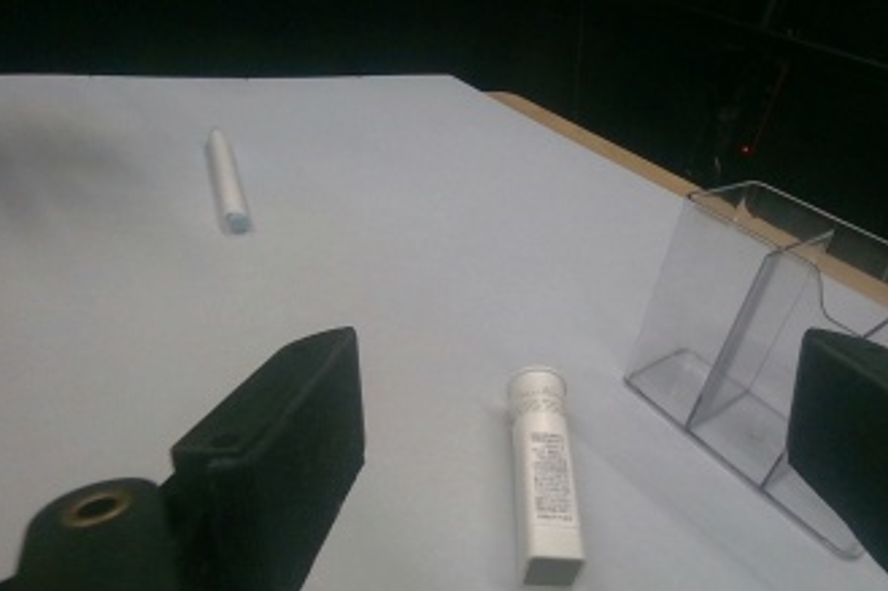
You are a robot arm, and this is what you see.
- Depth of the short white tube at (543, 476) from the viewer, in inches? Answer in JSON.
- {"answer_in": 8.3}
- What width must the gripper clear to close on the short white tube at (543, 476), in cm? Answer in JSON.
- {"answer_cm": 2.1}
